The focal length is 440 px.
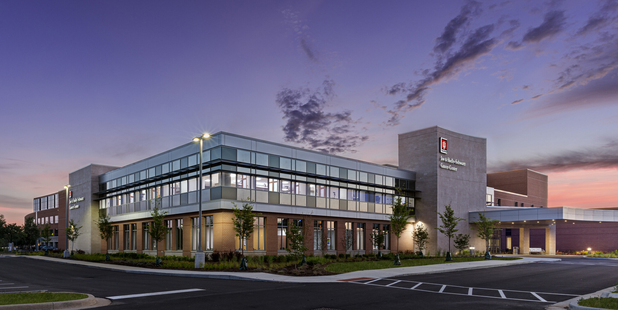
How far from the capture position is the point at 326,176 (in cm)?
4300

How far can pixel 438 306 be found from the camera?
13.2 metres

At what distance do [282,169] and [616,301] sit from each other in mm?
28899

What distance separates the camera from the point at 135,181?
1848 inches

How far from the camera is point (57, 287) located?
1897cm

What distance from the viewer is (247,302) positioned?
1367 cm

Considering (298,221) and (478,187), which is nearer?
(298,221)

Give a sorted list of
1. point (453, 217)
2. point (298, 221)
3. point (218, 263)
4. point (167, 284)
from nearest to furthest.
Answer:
point (167, 284) < point (218, 263) < point (298, 221) < point (453, 217)

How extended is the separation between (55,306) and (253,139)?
25.6 m

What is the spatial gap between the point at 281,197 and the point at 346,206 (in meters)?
8.86

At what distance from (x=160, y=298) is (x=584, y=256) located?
5621 centimetres

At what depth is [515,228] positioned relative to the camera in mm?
74188

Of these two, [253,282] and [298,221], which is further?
[298,221]

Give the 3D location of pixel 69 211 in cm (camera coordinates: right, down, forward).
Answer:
(-3468, 820, 6331)

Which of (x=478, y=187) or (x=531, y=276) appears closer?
(x=531, y=276)

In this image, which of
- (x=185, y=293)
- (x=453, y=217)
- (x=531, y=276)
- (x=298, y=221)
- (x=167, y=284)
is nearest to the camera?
(x=185, y=293)

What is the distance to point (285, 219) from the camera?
130ft

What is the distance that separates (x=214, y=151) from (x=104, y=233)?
22.8 m

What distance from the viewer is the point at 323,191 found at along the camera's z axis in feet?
141

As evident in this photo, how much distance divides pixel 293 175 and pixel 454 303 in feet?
89.4

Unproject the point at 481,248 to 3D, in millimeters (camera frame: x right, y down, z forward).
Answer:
(22871, 12408, 57938)

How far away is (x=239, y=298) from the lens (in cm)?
1480

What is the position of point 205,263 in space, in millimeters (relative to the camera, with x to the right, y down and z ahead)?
(-7261, 7625, 30672)
